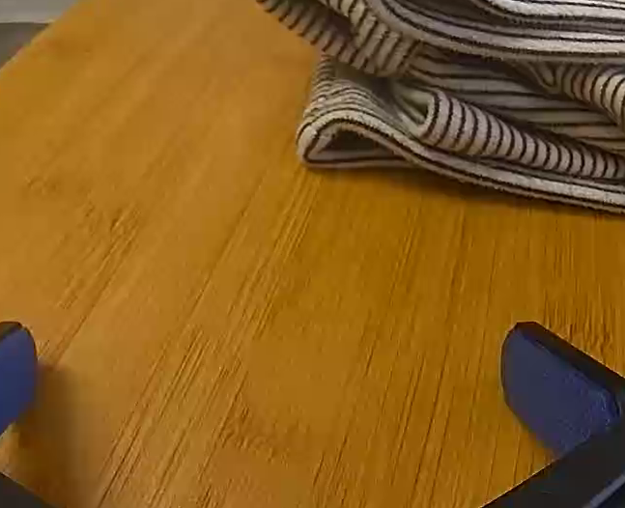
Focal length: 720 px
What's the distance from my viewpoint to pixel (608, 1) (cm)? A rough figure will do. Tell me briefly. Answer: In camera coordinates, pixel (608, 1) has a depth of 17 cm.
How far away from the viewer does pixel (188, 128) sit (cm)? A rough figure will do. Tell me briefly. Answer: From the viewpoint of this photo, pixel (188, 128) is 22 cm away.
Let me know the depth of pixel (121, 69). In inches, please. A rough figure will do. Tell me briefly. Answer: The camera sees pixel (121, 69) at a depth of 10 in.
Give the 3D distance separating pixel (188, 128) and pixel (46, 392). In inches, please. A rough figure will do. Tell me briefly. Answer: Pixel (188, 128) and pixel (46, 392) sit about 4 in from each other.
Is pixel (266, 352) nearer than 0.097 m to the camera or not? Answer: no
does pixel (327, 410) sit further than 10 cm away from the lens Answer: yes
